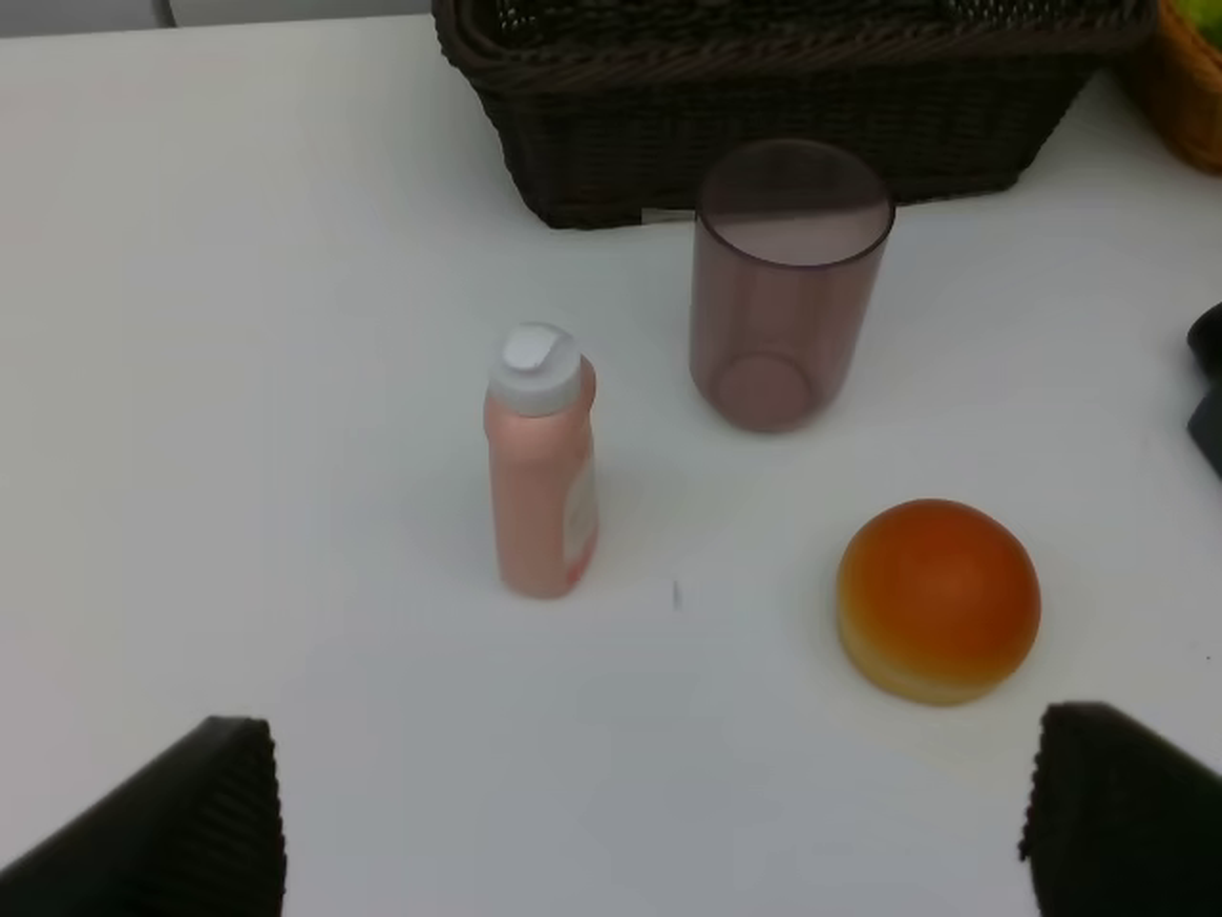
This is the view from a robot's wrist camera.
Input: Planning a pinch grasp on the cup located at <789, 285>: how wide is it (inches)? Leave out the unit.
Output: 2.5
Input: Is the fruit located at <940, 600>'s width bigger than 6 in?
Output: No
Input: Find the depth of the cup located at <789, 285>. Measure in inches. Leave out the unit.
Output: 15.1
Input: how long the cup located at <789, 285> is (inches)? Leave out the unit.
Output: 4.4
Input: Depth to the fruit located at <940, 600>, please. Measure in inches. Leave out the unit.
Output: 14.5
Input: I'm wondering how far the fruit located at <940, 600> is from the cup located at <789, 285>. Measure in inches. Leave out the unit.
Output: 4.5
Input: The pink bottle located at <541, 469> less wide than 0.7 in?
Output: No
